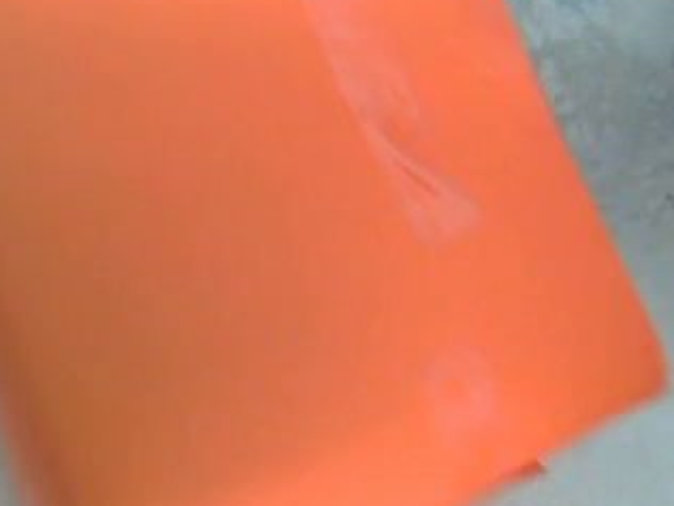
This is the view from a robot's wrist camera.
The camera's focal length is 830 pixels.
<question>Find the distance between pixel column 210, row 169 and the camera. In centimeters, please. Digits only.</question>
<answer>17.2</answer>
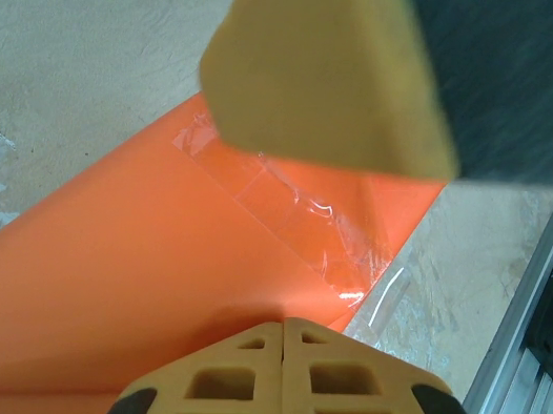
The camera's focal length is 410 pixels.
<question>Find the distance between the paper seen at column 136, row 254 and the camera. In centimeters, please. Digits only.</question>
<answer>8.4</answer>
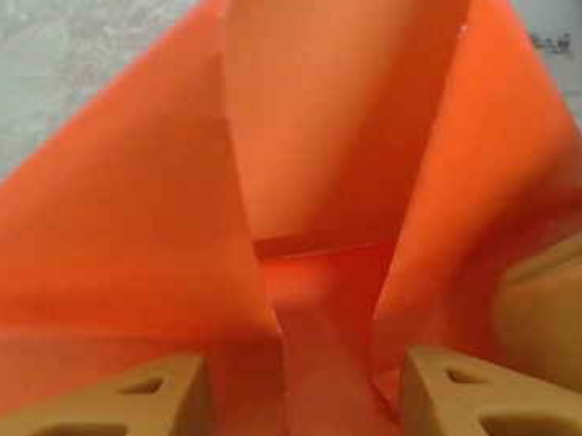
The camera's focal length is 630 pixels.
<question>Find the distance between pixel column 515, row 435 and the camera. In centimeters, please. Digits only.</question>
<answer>7.5</answer>
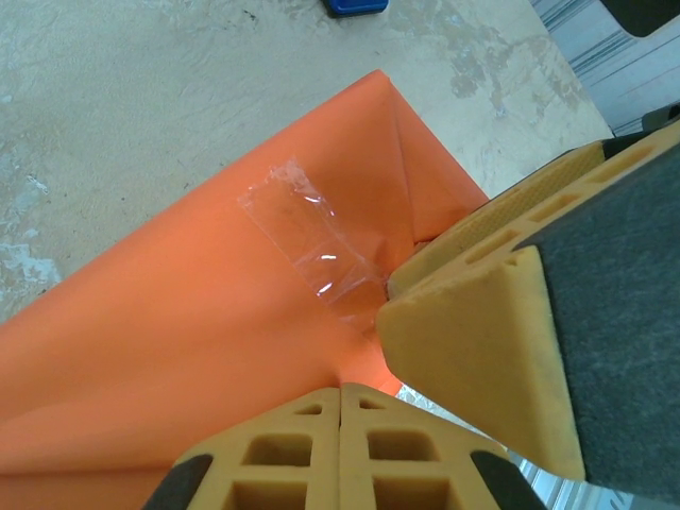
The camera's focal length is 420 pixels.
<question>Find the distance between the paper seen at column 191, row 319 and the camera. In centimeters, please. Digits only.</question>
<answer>8.1</answer>
